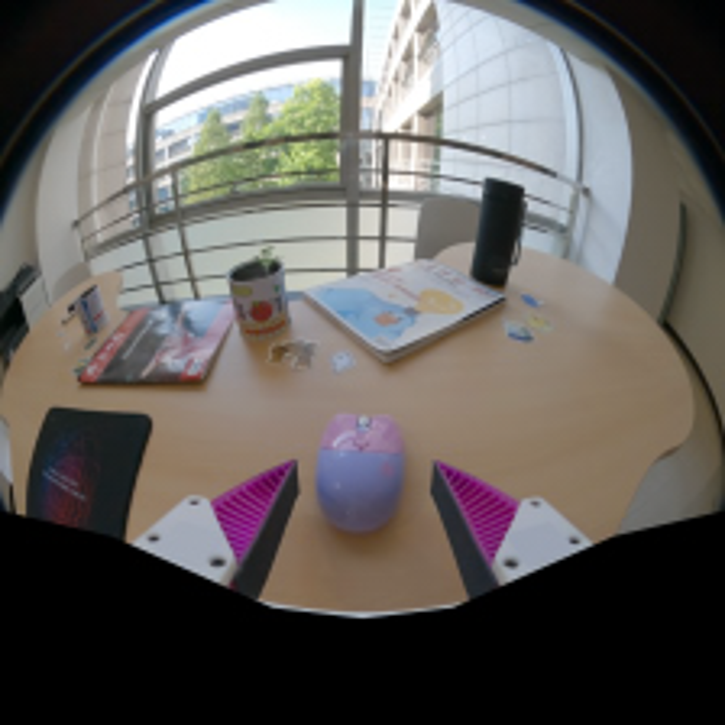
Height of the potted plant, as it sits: 4 inches
